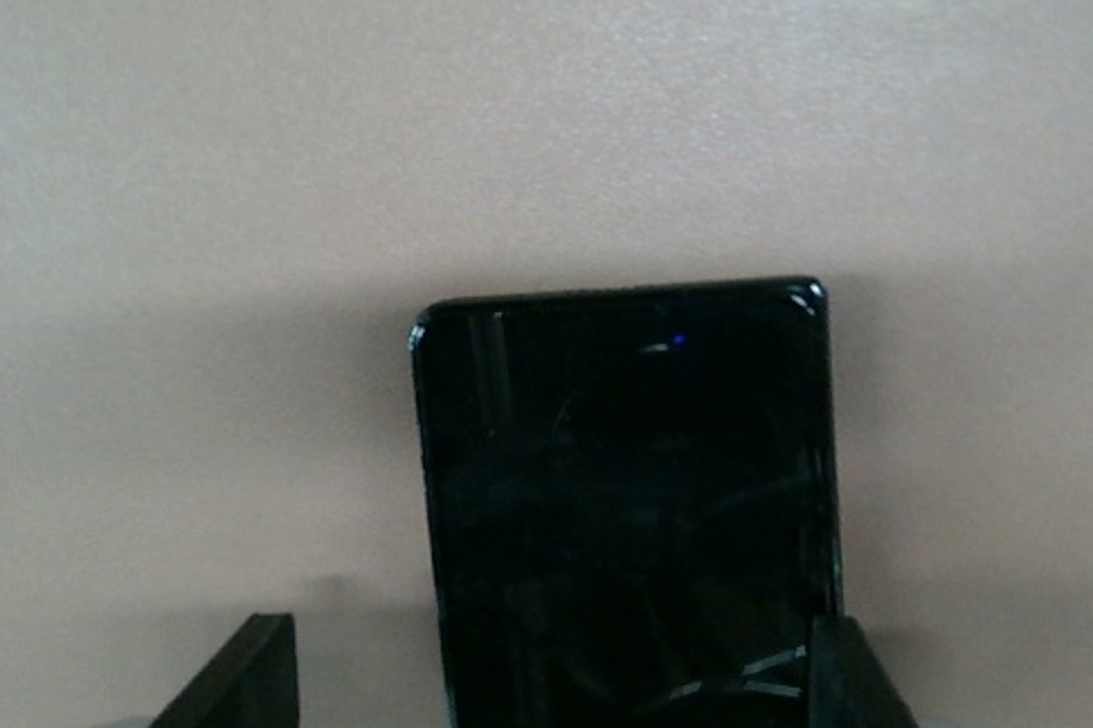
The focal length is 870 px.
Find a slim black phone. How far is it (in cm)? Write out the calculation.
Position in the image: (630, 441)
Edges: (435, 573), (840, 551)
Span in the image = √((840 − 435)² + (573 − 551)²) = 406 px
Actual span ≈ 7.0 cm
Depth = focal length × actual span / span in the image = 870 × 7.0 / 406 = 15.0 cm
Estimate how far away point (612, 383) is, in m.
0.146
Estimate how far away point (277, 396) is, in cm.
16.2
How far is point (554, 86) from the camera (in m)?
0.151
